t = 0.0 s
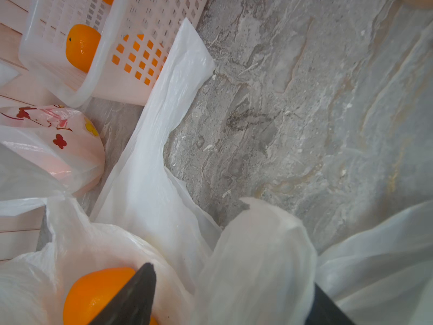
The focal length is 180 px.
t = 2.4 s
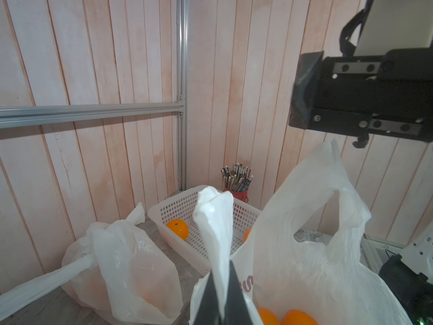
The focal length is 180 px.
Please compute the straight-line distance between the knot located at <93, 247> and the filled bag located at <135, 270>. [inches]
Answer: 3.1
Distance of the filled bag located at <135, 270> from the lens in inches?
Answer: 13.1
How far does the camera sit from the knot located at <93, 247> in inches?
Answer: 12.3
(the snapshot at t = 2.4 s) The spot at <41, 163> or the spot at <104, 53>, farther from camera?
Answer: spot at <104, 53>
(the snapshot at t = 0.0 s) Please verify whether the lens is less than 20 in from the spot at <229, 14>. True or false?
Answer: true
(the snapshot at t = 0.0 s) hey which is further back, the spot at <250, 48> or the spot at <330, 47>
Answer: spot at <250, 48>
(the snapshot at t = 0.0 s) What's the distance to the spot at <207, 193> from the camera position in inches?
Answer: 7.8
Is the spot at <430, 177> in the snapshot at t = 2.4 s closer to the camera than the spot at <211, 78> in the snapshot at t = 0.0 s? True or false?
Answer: false
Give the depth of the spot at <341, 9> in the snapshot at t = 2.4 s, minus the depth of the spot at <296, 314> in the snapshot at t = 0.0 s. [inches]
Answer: 18.5
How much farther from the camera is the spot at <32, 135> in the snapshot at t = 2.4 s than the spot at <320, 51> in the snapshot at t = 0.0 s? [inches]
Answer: 9.3
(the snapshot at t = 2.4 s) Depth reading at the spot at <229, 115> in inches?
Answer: 29.3
